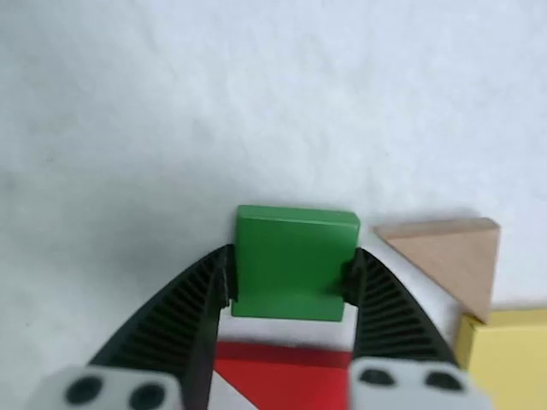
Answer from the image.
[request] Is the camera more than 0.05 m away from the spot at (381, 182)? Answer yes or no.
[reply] yes
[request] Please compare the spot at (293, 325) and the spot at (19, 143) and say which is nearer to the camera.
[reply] Comparing the spot at (293, 325) with the spot at (19, 143), the nearer to the camera is the spot at (19, 143).
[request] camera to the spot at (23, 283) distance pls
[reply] The spot at (23, 283) has a depth from the camera of 0.125 m.
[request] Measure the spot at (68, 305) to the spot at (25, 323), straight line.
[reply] The spot at (68, 305) and the spot at (25, 323) sit about 0.016 m from each other.
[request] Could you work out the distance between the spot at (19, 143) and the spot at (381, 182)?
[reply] In the real scene, the spot at (19, 143) and the spot at (381, 182) are separated by 0.103 m, point to point.
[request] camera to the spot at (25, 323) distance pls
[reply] In this image, the depth of the spot at (25, 323) is roughly 0.131 m.
